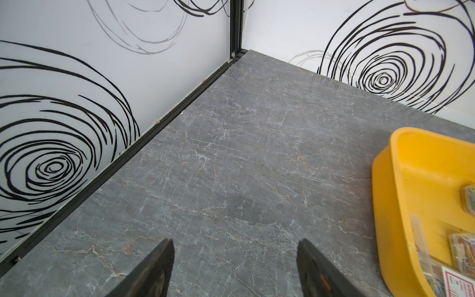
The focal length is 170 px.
What's the approach-axis offset to the box at (385, 185) from the fingertips in centimeters? A rough figure will do.
13
Which side would I find the box at (385, 185) on relative to my fingers, left or right?
right
